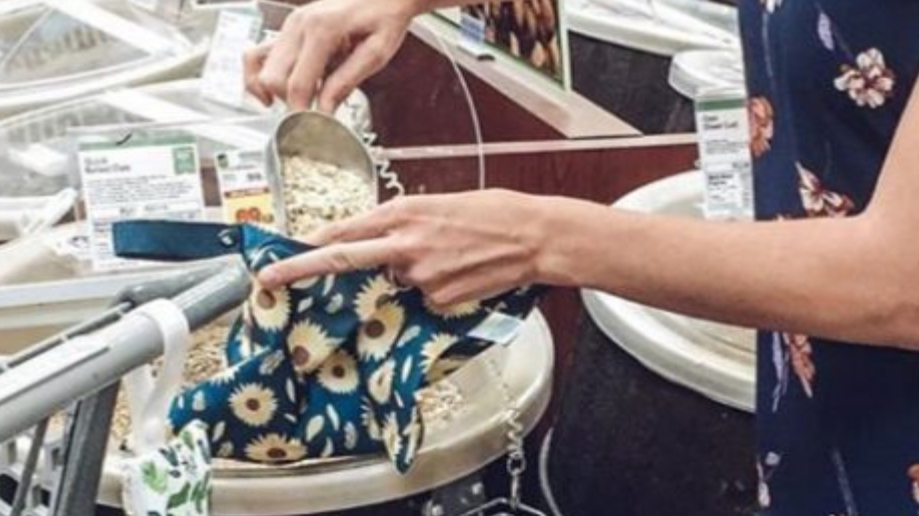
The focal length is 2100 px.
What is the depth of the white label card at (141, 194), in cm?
178.2
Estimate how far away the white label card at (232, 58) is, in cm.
259.0
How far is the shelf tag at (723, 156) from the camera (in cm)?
187.6
